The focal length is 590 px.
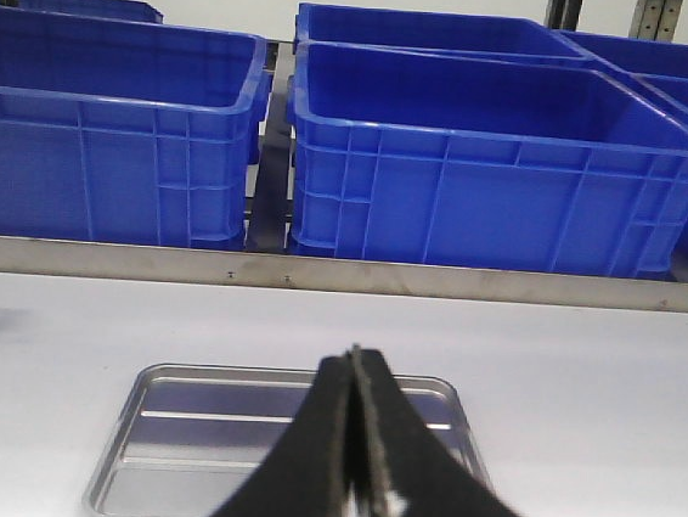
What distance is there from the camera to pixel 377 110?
75.9 centimetres

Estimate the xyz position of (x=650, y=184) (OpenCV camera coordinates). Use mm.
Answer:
(277, -67, 537)

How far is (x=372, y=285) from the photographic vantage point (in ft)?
1.863

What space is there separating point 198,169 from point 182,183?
19 millimetres

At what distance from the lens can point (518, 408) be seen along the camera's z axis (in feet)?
1.472

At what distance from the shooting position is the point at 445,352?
0.509m

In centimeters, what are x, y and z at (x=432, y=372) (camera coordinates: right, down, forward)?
(7.1, 9.1, 48.0)

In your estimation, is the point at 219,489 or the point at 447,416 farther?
the point at 447,416

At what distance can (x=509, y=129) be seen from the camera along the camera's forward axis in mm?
774

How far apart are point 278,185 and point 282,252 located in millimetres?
125

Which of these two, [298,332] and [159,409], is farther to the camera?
[298,332]

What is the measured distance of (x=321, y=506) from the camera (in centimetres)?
6.9

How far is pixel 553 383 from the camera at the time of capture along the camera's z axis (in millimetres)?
482

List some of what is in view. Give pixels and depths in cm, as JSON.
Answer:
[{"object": "tray", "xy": [199, 455], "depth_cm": 36.9}]

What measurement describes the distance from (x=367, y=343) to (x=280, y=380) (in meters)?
0.094

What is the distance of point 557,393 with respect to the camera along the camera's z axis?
470mm

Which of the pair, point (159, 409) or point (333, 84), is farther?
point (333, 84)
